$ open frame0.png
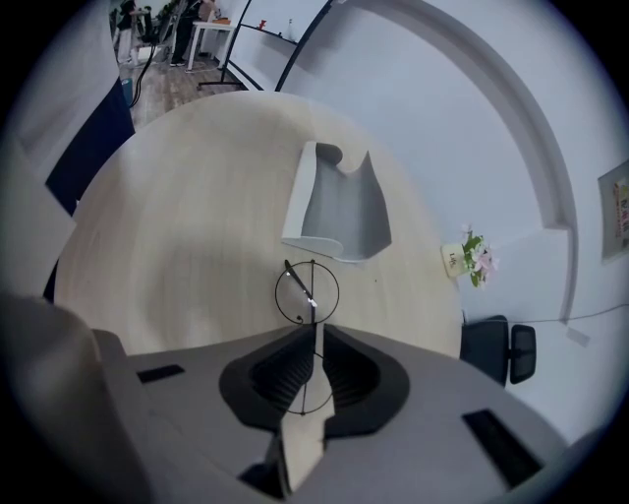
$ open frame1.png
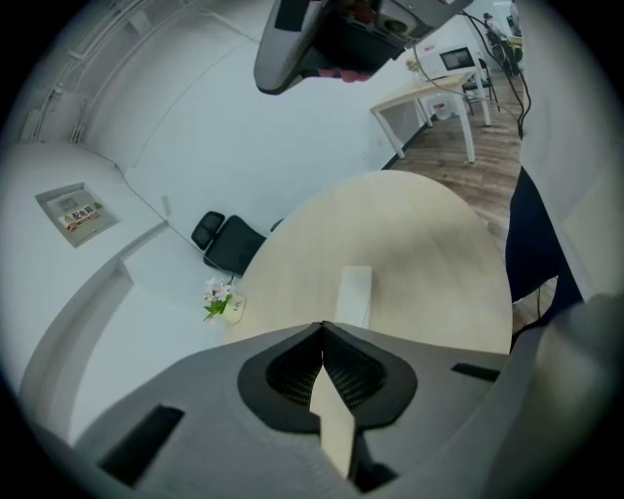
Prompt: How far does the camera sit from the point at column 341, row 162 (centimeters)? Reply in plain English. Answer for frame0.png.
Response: In camera coordinates, the point at column 341, row 162 has a depth of 24.0 cm.

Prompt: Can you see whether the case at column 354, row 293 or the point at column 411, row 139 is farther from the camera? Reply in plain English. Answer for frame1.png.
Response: From the camera's viewpoint, the farther of the case at column 354, row 293 and the point at column 411, row 139 is the point at column 411, row 139.

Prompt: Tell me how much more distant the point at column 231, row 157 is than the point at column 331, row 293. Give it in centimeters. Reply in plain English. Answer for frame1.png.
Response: Seen from the camera, the point at column 231, row 157 lies further off than the point at column 331, row 293 by about 76.9 cm.

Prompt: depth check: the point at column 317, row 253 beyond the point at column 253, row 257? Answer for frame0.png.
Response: Yes

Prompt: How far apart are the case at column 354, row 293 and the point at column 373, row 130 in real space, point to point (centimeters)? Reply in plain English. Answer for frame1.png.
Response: The case at column 354, row 293 and the point at column 373, row 130 are 201.8 cm apart.

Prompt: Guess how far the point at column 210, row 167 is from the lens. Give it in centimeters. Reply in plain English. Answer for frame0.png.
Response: The point at column 210, row 167 has a depth from the camera of 11.7 cm.

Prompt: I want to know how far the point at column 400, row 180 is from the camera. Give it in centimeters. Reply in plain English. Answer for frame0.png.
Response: The point at column 400, row 180 has a depth from the camera of 42.1 cm.

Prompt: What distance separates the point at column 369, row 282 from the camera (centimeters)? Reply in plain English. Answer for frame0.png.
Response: The estimated depth of the point at column 369, row 282 from the camera is 18.8 cm.

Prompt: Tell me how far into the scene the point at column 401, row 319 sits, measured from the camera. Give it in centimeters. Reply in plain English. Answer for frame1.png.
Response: The point at column 401, row 319 sits 19.0 cm from the camera.

